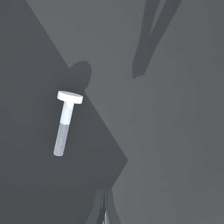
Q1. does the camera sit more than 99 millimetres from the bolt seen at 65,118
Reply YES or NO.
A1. YES

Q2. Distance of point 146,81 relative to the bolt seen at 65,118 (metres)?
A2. The real-world distance between the bolt seen at 65,118 and point 146,81 is approximately 0.119 metres.

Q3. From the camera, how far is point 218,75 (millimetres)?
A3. In this image, the depth of point 218,75 is roughly 281 millimetres.

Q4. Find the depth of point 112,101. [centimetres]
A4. Point 112,101 lies at roughly 24.6 centimetres from the camera.

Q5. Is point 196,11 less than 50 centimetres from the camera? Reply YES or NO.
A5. YES

